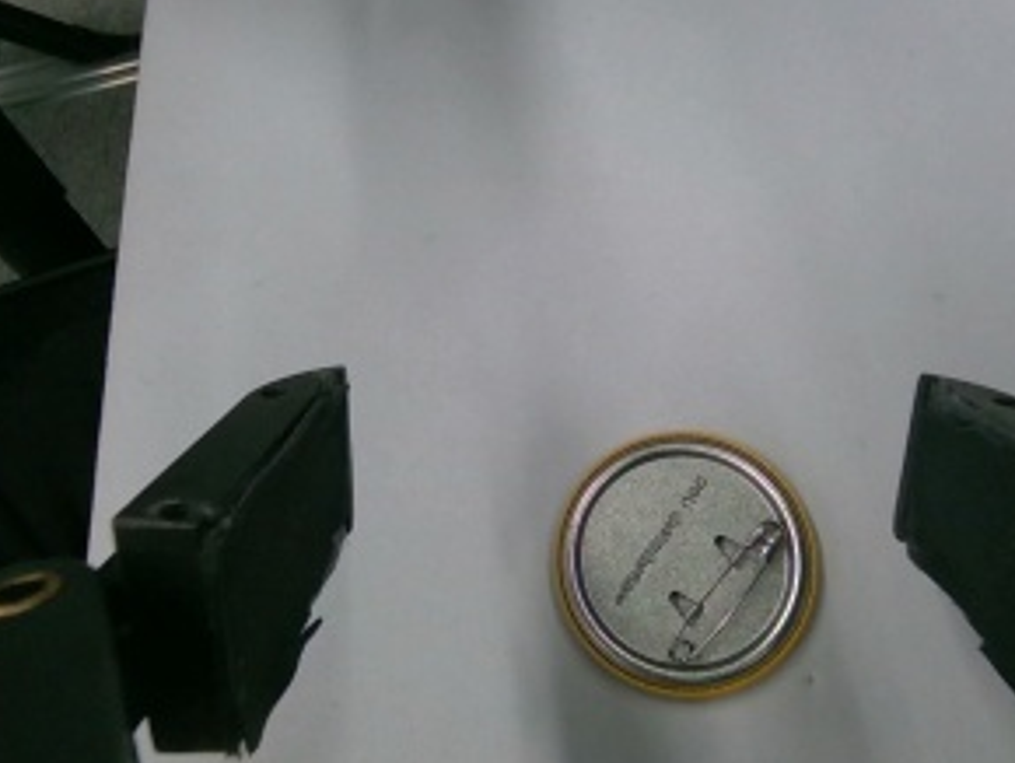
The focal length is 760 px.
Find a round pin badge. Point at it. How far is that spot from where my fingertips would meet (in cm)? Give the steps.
Where the fingertips would meet: at (609, 401), depth ≈ 11.2 cm
Round pin badge: at (687, 561), depth ≈ 13.1 cm
Forward = object depth - fingertip depth = 13.1 - 11.2 = 1.9 cm
Right of the fingertips ≈ 1.5 cm
Down from the fingertips ≈ 2.9 cm
Distance = sqrt(forward^2 + right^2 + down^2) = sqrt(1.9^2 + 1.5^2 + 2.9^2) = 3.8 cm
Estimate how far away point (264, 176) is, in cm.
18.6
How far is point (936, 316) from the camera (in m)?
0.14
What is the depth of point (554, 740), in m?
0.13
